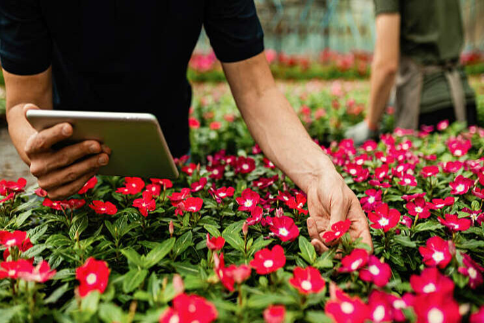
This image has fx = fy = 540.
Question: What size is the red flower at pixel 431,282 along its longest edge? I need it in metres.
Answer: 0.044

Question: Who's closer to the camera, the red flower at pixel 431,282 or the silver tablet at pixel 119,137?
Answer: red flower

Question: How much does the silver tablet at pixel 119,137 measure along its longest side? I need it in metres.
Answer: 0.188

